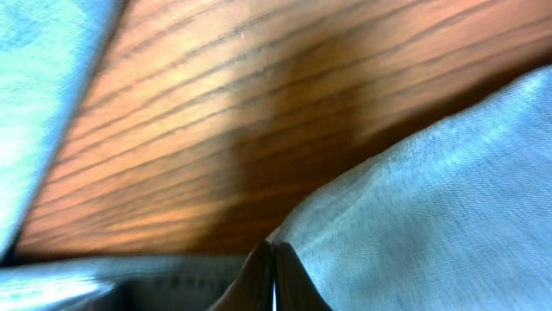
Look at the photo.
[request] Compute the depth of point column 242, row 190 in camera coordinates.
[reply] approx. 5.6 in
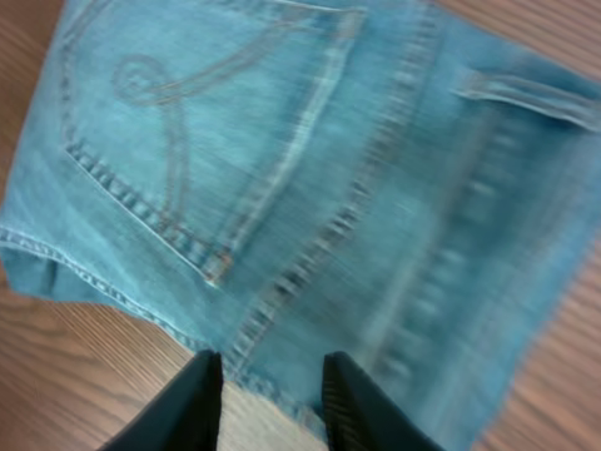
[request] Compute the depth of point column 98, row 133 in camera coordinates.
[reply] approx. 8.2 in
